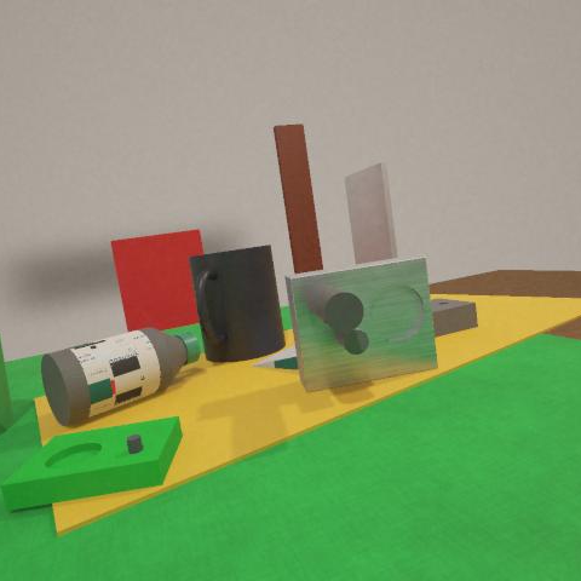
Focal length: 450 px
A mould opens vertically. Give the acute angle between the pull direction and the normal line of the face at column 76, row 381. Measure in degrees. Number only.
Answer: 75
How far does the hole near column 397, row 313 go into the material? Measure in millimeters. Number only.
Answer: 4
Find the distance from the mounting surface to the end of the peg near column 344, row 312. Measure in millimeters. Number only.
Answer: 64
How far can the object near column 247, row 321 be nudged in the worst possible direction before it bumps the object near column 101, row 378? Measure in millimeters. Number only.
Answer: 11
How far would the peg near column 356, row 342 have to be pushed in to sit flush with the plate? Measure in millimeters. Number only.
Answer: 28
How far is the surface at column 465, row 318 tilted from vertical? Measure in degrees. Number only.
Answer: 0
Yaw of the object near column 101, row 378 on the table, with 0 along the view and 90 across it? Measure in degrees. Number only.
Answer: 45
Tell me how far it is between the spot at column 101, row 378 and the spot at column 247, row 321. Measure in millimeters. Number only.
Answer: 160
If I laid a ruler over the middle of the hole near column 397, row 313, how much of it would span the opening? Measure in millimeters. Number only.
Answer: 44
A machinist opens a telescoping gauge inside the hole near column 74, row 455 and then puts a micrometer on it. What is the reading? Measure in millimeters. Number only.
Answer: 29
